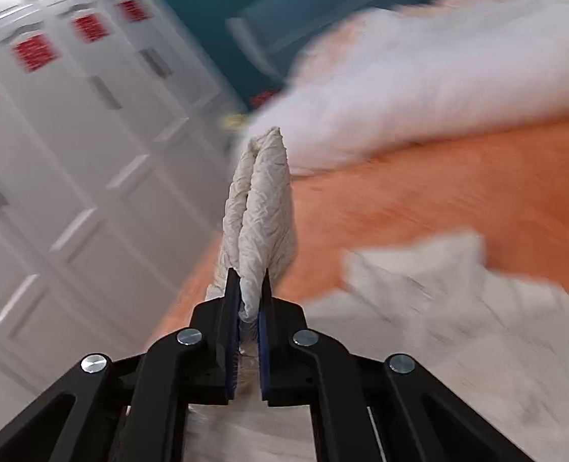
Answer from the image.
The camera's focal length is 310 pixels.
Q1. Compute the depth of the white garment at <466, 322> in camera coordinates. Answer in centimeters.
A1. approximately 33.8 cm

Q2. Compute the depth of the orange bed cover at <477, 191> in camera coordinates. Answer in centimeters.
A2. approximately 51.7 cm

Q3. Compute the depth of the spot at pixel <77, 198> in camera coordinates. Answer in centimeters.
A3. approximately 112.6 cm

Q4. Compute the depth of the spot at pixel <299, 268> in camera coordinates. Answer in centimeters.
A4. approximately 67.0 cm

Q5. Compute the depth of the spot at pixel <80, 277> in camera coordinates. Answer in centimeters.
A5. approximately 109.8 cm

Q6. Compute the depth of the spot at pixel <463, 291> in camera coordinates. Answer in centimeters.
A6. approximately 36.7 cm

